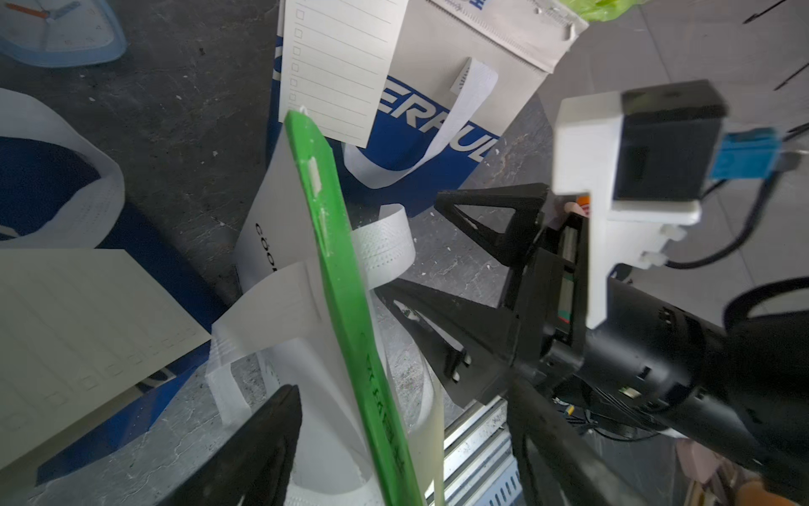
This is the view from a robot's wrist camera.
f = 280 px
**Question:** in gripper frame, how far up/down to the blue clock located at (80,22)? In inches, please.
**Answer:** up 5 in

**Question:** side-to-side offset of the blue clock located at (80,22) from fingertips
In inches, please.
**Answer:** left 12 in

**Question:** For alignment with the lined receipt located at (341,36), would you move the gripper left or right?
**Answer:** left

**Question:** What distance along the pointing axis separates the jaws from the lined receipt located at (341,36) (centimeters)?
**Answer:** 16 cm

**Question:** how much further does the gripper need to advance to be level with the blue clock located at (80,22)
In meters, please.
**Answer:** 0.25 m

